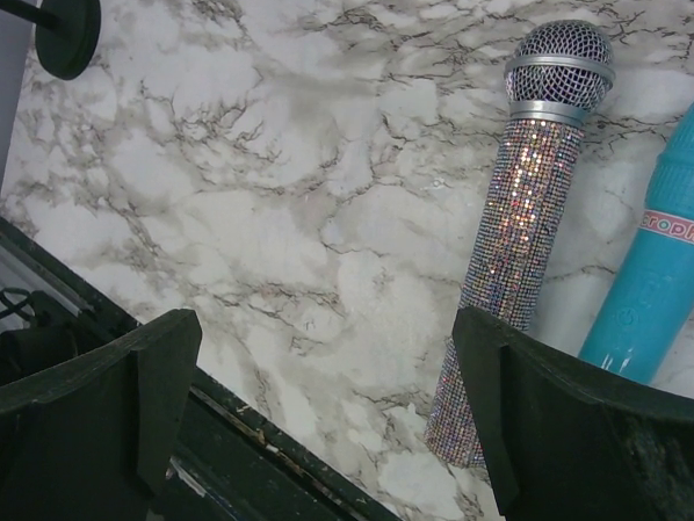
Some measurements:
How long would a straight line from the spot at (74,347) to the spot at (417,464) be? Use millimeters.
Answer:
386 mm
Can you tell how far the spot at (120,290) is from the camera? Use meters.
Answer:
0.460 m
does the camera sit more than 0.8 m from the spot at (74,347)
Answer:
Nope
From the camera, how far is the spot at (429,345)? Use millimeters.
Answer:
291 mm
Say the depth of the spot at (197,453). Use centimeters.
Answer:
40.1 cm
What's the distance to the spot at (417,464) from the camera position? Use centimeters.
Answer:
29.5 cm
